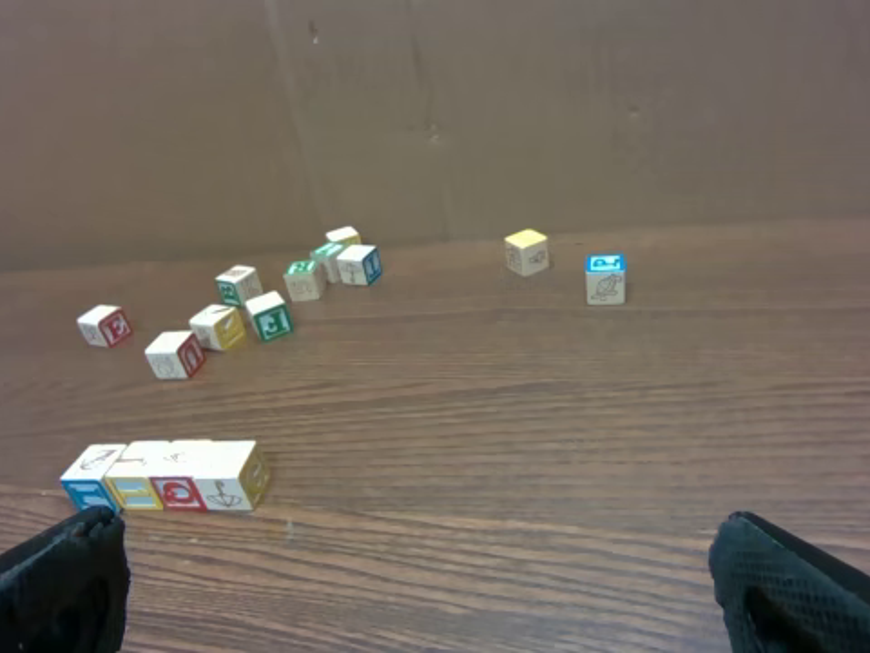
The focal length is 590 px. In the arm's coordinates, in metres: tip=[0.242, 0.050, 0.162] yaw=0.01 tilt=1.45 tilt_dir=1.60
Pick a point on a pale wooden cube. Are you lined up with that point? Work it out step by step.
Pale wooden cube: at (174, 354)
Where the gripper would land, going straight down: below the picture
Gap right in the picture ~ -0.238 m
Gap up in the picture ~ 0.327 m
Picture right, in the arm's axes = (cos(yaw), sin(yaw)) = (cos(0.01), sin(0.01)) = (1.000, 0.010)
Picture up, in the arm's axes = (-sin(yaw), cos(yaw)) = (-0.010, 1.000)
Move = gap right * picture right + gap up * picture up = -0.238 * (1.000, 0.010) + 0.327 * (-0.010, 1.000) = (-0.241, 0.325) m
Goal = tip + move = (0.242, 0.050) + (-0.241, 0.325) = (0.001, 0.375) m
Length of the move = sqrt((-0.241)**2 + 0.325**2) = 0.405 m
Lined up (within 0.02 m)? 0.405 >= 0.02, so no
